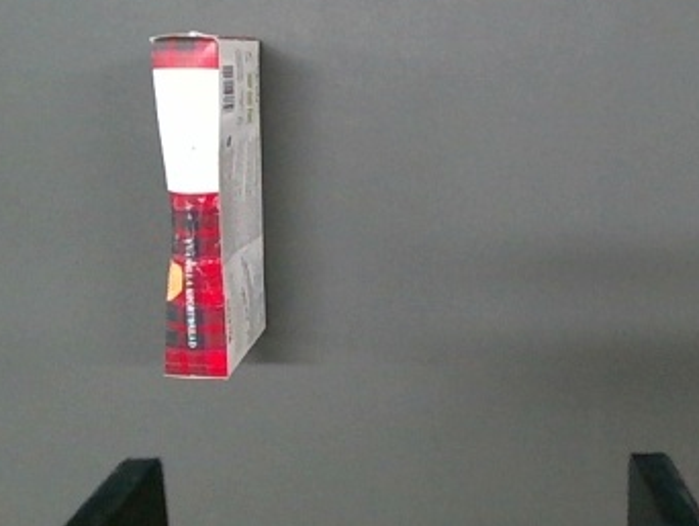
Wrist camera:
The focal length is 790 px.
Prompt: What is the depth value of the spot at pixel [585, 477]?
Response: It's 58 cm away.

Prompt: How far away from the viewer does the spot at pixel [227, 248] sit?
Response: 48 cm.

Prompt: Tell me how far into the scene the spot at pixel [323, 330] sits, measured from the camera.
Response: It's 57 cm away.

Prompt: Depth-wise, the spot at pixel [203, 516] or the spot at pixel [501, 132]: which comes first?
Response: The spot at pixel [501, 132] is closer to the camera.

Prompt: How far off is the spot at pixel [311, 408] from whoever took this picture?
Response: Roughly 59 cm from the viewpoint.

